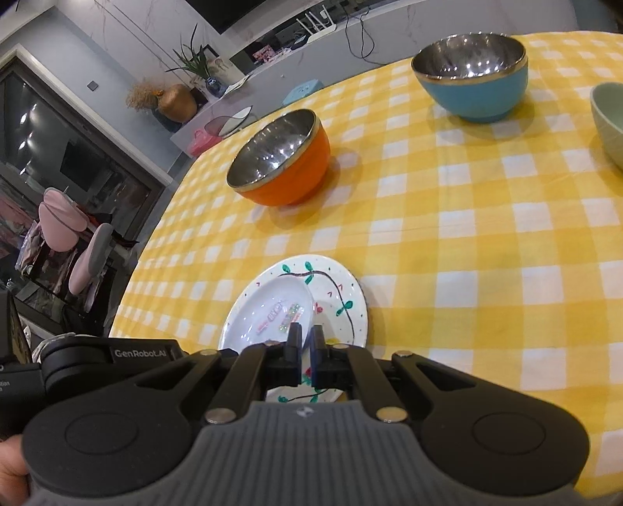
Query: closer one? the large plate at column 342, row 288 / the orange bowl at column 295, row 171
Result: large plate
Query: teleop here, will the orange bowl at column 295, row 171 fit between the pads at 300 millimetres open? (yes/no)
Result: Yes.
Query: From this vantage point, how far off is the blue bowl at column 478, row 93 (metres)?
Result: 0.181
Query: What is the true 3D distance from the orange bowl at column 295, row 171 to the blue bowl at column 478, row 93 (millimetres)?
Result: 183
